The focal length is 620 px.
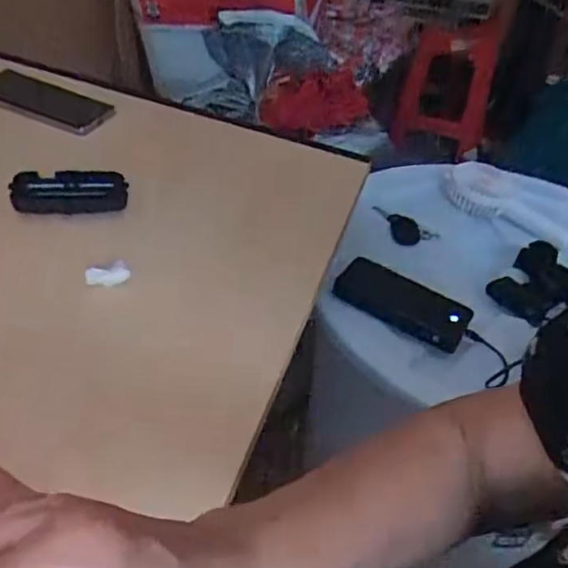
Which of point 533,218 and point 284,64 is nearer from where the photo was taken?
point 533,218

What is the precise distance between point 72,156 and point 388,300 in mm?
459

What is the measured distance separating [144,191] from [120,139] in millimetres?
101

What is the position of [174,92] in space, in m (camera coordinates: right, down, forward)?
(-0.244, -0.429, 1.378)

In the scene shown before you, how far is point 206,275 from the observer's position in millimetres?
820

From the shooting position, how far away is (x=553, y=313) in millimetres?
768

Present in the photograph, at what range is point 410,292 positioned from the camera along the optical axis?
739mm

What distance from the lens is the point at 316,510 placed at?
11.70 inches

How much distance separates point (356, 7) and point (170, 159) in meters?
1.360

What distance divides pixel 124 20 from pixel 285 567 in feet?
4.169

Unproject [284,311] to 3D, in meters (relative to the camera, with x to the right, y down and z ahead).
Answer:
(0.000, 0.038, 0.862)

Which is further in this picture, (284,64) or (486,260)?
(284,64)

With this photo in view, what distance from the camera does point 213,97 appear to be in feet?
4.414

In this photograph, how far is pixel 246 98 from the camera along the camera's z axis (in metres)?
1.352

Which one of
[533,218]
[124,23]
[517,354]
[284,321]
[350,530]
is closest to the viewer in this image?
[350,530]

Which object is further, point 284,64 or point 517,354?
point 284,64

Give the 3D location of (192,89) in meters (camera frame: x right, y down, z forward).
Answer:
(-0.201, -0.429, 1.357)

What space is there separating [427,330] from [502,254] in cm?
28.5

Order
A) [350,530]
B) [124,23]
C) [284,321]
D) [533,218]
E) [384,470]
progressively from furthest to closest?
[124,23], [533,218], [284,321], [384,470], [350,530]

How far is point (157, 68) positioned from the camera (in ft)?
4.365

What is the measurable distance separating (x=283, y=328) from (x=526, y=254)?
349mm

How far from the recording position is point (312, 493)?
31.7 cm

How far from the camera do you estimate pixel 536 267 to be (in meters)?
0.810
